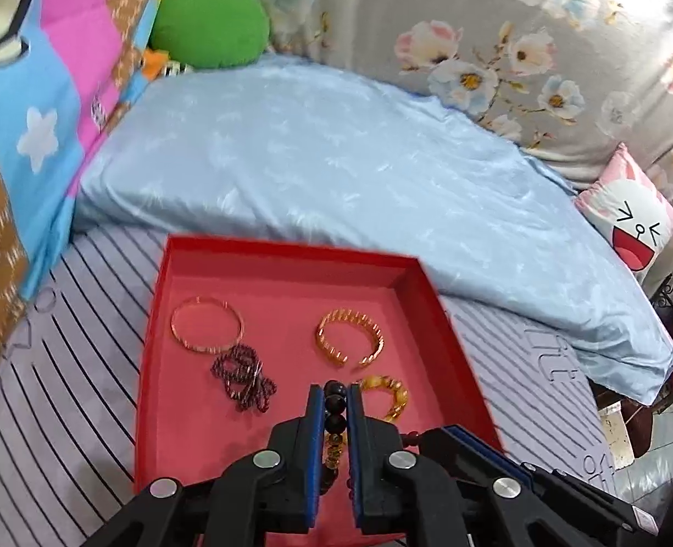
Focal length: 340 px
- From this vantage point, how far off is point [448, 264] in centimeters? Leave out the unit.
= 37.6
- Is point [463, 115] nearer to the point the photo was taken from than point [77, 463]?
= No.
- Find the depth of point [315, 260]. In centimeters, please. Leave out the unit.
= 31.1
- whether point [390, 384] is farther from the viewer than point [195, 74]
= No.
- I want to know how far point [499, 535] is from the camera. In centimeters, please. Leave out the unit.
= 4.8
